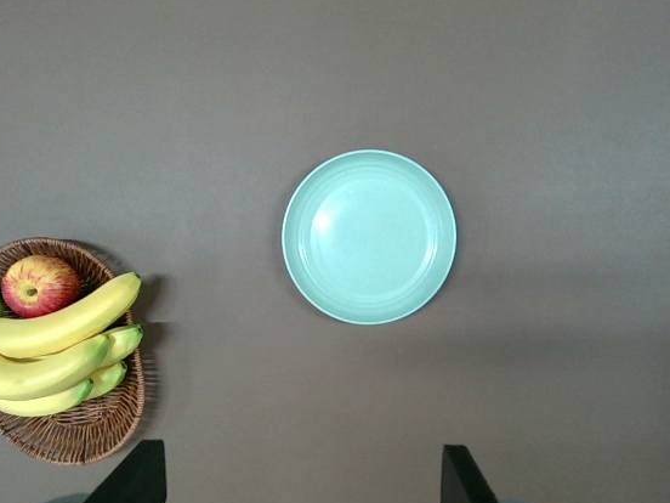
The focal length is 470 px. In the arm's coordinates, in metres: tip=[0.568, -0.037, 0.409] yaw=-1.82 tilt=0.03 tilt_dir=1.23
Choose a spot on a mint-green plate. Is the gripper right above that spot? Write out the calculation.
Mint-green plate: pixel (369, 230)
Going straight down, the gripper lands at: (335, 318)
Offset right in the picture ≈ 0.041 m
Offset up in the picture ≈ 0.101 m
Picture right, in the arm's axes = (cos(yaw), sin(yaw)) = (cos(-1.82), sin(-1.82)) = (-0.247, -0.969)
Picture up, in the arm's axes = (-sin(yaw), cos(yaw)) = (0.969, -0.247)
Move = offset right × picture right + offset up × picture up = 0.041 × (-0.247, -0.969) + 0.101 × (0.969, -0.247) = (0.088, -0.065) m
Goal = tip + move = (0.568, -0.037) + (0.088, -0.065) = (0.656, -0.102) m
Length of the move = √(0.088² + (-0.065)²) = 0.109 m
Lined up (within 0.02 m)? 0.109 ≥ 0.02, so no
